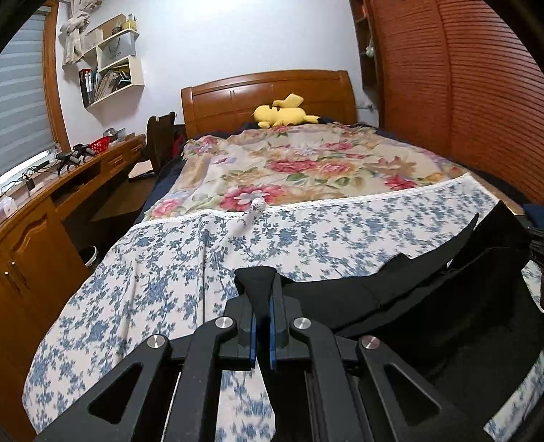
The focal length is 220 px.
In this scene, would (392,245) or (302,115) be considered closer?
(392,245)

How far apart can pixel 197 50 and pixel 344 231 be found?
172.6 cm

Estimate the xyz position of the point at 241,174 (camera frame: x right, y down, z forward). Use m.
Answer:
(-0.121, -0.184, 0.859)

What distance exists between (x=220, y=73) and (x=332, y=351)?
1.834m

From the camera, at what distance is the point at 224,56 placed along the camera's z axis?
1.338m

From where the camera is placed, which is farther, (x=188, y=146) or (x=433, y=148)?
(x=188, y=146)

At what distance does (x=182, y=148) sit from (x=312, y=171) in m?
0.895

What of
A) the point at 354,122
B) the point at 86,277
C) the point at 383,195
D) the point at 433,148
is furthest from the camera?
the point at 354,122

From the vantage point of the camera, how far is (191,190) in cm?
79.9

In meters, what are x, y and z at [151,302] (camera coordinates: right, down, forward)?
(-0.219, 0.148, 0.344)

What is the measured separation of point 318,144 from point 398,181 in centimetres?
60.3

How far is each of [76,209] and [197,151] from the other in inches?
30.78

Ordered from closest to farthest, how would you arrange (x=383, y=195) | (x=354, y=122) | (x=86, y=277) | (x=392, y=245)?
(x=392, y=245) → (x=383, y=195) → (x=86, y=277) → (x=354, y=122)

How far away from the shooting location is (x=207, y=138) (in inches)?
52.86

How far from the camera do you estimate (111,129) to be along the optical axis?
4.563 feet

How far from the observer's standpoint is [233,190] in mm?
721

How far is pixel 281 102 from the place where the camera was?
55.98 inches

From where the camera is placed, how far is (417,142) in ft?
3.556

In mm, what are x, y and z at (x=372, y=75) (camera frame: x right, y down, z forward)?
(801, -1152, 1350)

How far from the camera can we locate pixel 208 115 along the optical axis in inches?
58.07

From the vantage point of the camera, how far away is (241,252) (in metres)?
0.445

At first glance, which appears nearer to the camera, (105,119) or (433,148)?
(433,148)

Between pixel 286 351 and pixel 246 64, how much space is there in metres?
1.835
